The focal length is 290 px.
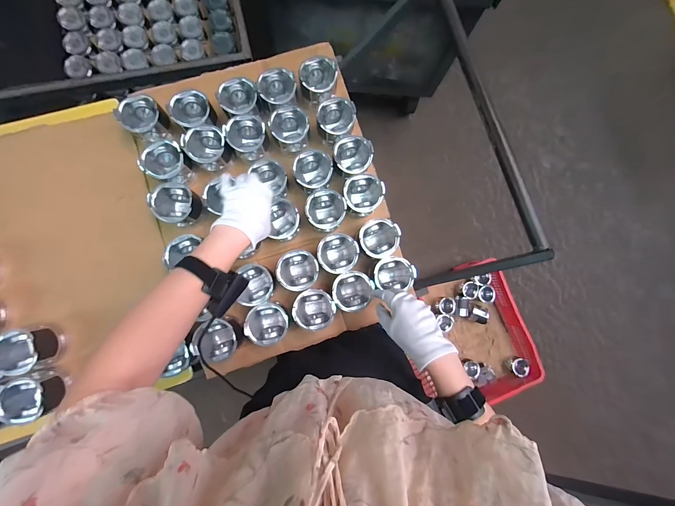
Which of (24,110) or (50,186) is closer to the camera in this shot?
(50,186)

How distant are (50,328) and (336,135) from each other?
69.8 centimetres

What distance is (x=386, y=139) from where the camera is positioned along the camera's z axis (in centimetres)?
152.9

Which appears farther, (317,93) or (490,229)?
(490,229)

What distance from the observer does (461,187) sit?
156.4cm

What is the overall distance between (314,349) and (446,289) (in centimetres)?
98.5

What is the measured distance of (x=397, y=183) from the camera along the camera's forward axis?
1597mm

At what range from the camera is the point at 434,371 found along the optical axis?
1.348ft

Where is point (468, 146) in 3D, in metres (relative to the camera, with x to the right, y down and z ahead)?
(0.679, -0.552, 1.482)

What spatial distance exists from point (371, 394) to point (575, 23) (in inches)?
85.30

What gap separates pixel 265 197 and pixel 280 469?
0.375 meters

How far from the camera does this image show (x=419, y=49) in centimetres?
104.8

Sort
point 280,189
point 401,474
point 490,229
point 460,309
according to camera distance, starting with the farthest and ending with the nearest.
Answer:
point 490,229, point 460,309, point 280,189, point 401,474

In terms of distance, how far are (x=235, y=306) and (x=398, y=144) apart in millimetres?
1287

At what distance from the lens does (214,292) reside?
0.383m

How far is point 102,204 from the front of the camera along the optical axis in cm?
64.3

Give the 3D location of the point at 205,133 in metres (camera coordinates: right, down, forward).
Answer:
(-0.278, -0.252, 0.603)

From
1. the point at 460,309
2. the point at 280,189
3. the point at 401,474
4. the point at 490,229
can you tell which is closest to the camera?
the point at 401,474

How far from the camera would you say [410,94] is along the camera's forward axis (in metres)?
1.307

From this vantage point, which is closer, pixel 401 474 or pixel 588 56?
pixel 401 474

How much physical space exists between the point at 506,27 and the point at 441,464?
2040 millimetres

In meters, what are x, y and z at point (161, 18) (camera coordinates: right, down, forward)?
(-0.688, -0.919, 1.119)

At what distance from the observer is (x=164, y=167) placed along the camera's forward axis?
611 millimetres
